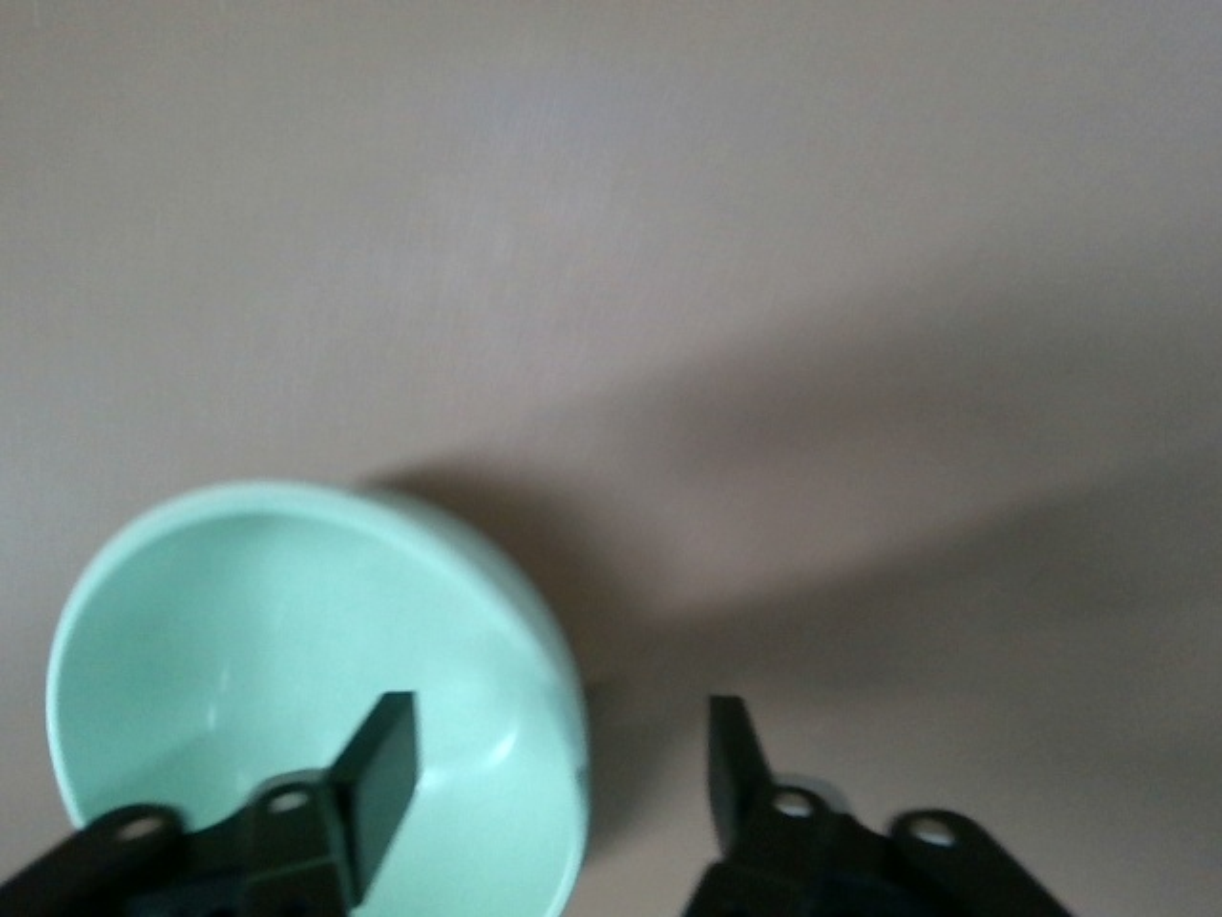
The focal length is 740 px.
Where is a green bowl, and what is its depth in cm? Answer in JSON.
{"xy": [235, 631], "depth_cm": 21.1}
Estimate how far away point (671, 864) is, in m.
0.22
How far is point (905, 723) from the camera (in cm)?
20.2
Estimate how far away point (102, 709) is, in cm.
19.1
